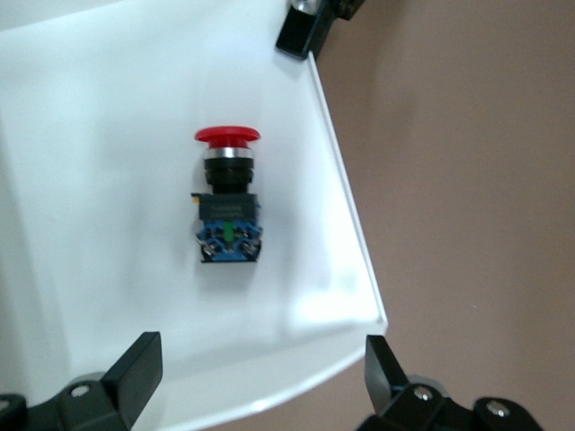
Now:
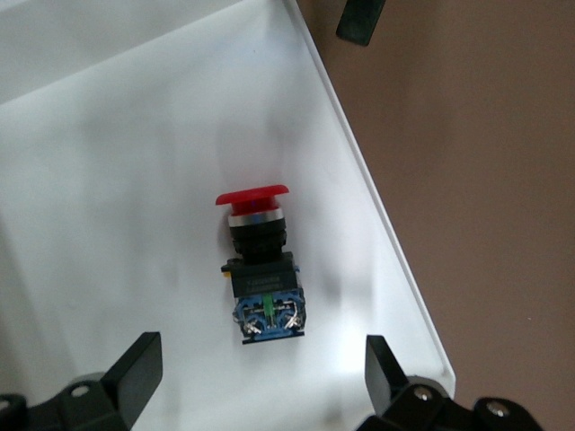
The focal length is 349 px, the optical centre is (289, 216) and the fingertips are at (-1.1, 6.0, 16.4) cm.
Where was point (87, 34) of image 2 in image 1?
out of view
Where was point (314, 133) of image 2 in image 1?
[291, 93]
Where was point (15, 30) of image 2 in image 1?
out of view
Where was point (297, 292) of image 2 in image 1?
[255, 223]
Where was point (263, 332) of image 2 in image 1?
[221, 254]
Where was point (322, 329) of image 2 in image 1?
[274, 258]
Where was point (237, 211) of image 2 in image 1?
[212, 145]
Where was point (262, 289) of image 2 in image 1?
[225, 215]
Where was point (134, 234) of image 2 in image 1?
[120, 160]
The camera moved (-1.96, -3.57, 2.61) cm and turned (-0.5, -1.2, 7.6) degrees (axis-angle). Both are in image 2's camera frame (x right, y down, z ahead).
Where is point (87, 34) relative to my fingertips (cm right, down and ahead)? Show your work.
In image 1: out of view, so can't triangulate
Depth by eye: about 19.3 cm
Right of the camera: about -11.3 cm
Down from the camera: about -10.2 cm
From the fingertips = (right, down, depth) - fingertips = (-11.3, -10.2, 19.3) - (-1.1, 6.0, 16.4) = (-10.2, -16.2, 2.9) cm
Is that point where the fingertips would close? no
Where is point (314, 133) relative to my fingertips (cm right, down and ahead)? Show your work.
In image 1: (291, 93)
Lens distortion: small
Without the rotation = (291, 93) rotated by (0.5, 1.2, -7.6) degrees = (282, 90)
Parallax in y = 90 - 133 = -43 px
Pixels from centre = 90 - 216 = -126 px
Depth = (focal length * move down - pixels from centre * move ahead) / parallax = (349 * (-3.57) - (-126) * 2.61) / (-43) = (-1245.93 - (-328.86)) / (-43) = -917.07 / (-43) = 21.3 cm
Right of the camera = (x - centre x) * depth / focal length = (314 - 289) * 21.3 / 349 = 1.5 cm
Down from the camera = (y - centre y) * depth / focal length = (133 - 216) * 21.3 / 349 = -5.1 cm
From the fingertips = (right, down, depth) - fingertips = (1.5, -5.1, 21.3) - (-1.1, 6.0, 16.4) = (2.6, -11.1, 4.9) cm
Is that point where the fingertips would close? no
